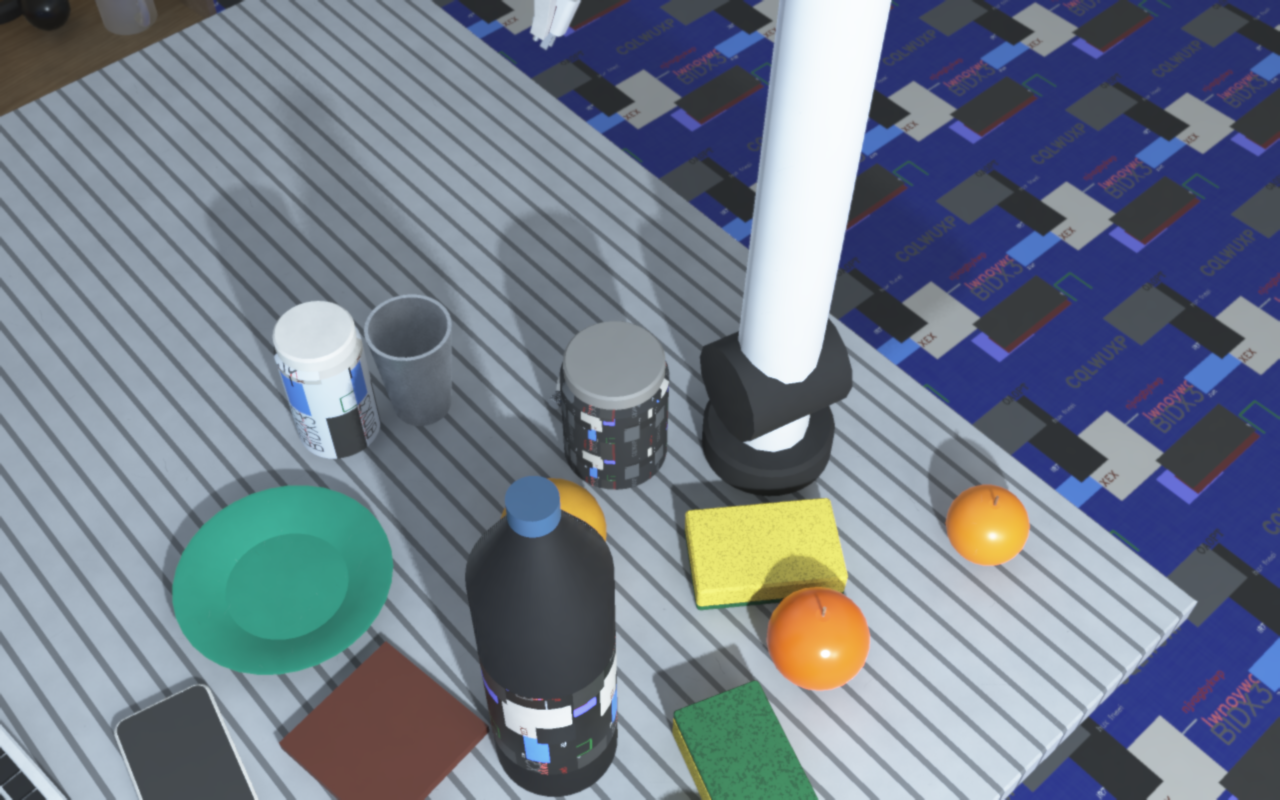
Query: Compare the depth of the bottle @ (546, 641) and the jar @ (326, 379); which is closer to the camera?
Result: the bottle
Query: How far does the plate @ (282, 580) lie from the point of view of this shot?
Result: 109.4 centimeters
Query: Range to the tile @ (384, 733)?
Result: 101.1 centimeters
